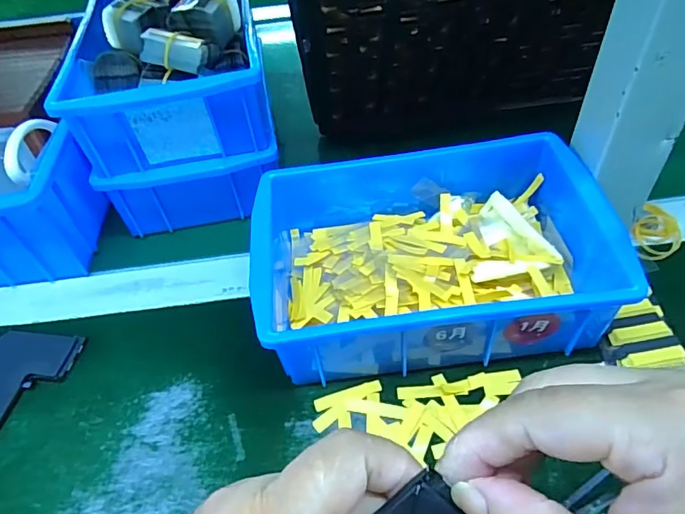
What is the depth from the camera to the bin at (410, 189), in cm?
31.5
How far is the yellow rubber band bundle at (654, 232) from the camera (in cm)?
34.6
